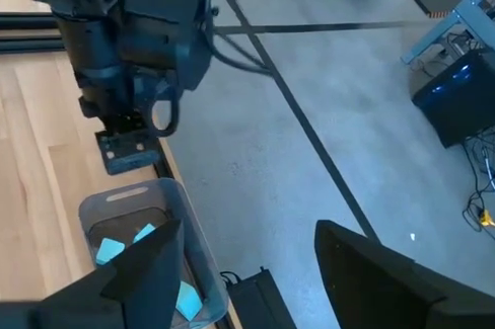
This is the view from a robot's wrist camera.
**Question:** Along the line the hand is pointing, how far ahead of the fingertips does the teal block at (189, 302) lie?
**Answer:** 273 millimetres from the fingertips.

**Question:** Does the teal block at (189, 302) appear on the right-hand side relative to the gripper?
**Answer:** No.

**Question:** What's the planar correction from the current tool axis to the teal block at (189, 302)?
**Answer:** Move 46 millimetres left and 261 millimetres down.

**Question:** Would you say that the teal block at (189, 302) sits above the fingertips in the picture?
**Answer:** No.

